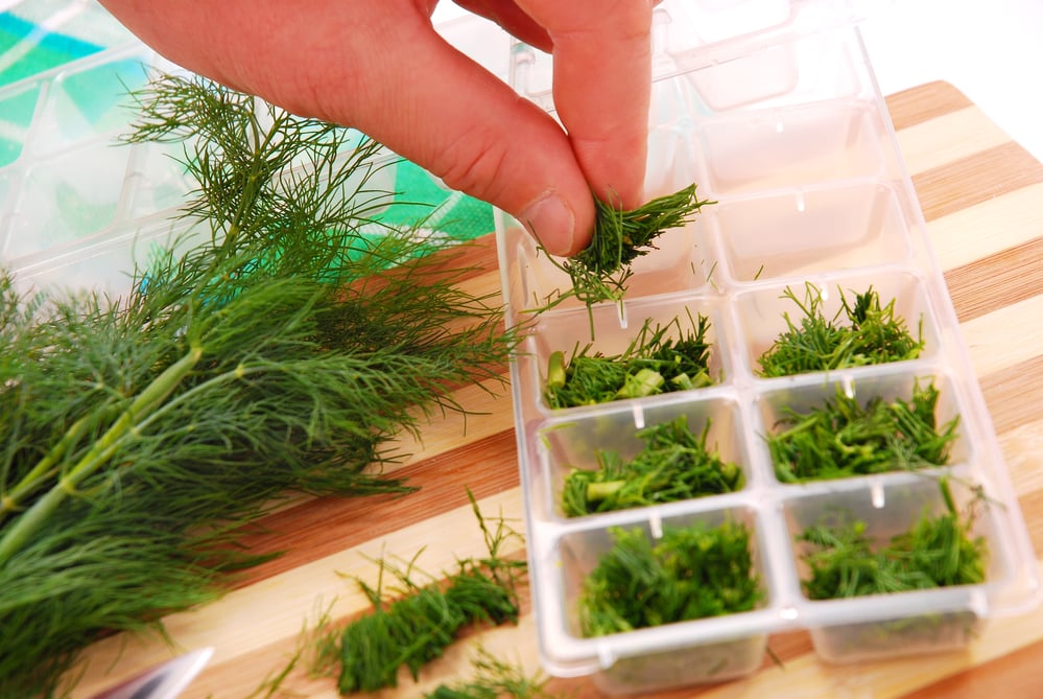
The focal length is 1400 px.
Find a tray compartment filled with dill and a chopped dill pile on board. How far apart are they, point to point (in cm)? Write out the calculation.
Tray compartment filled with dill: pixel (896, 566), depth ≈ 28.6 cm
Chopped dill pile on board: pixel (423, 614), depth ≈ 29.9 cm
Gap in the image plane ≈ 9.8 cm
Depth gap = 29.9 − 28.6 = 1.3 cm
Total distance = √(gap in the image plane² + depth gap²) = √(9.8² + 1.3²) = 9.9 cm
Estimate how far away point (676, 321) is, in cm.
34.3
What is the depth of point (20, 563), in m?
0.29
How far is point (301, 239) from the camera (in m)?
0.35
